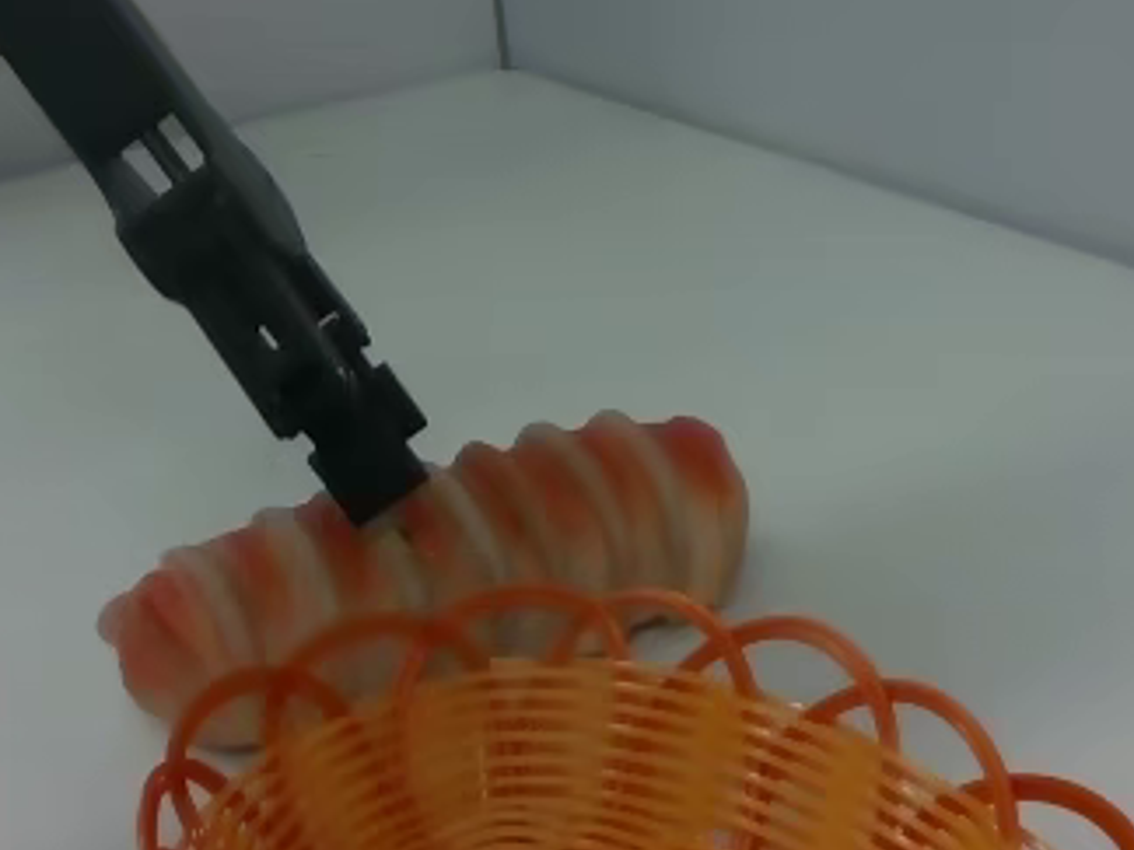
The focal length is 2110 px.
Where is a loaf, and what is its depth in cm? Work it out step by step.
Position in the image: (526, 526)
Edge pixels: (99, 629), (745, 489)
Span in pixels = √((745 − 99)² + (629 − 489)²) = 661 px
Physical span ≈ 14.4 cm
Distance from the camera = focal length × physical span ÷ span in pixels = 2110 × 14.4 ÷ 661 = 46.0 cm
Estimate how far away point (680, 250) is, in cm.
71.7
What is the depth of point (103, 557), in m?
0.54
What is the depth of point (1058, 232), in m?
0.69
